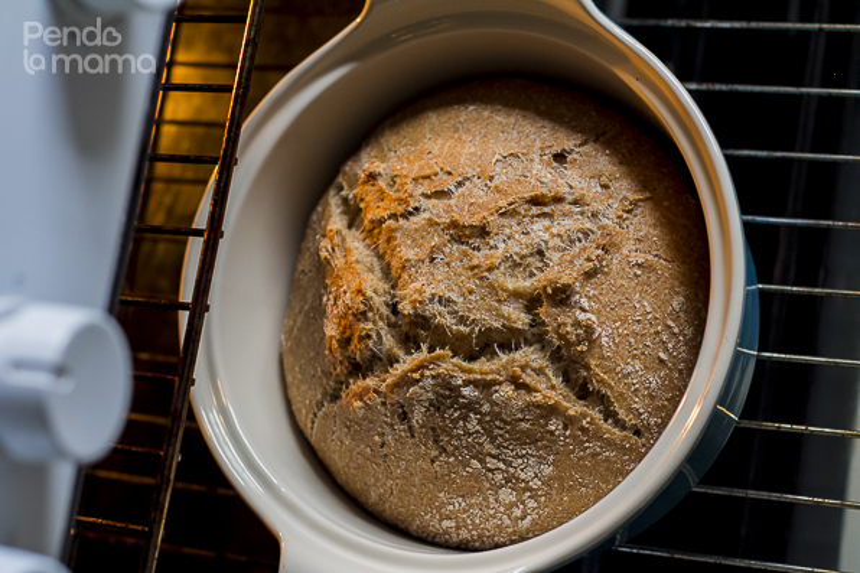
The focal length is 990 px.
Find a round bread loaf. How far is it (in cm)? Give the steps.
Location: (495, 312)
Edges: (396, 524), (590, 100)
Apparent size = √((590 - 396)² + (524 - 100)²) = 466 px
Physical size ≈ 19.5 cm
Distance from the camera = focal length × physical size / apparent size = 990 × 19.5 / 466 = 41.4 cm
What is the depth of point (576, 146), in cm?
43.3
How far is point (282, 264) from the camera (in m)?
0.48
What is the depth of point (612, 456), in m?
0.40
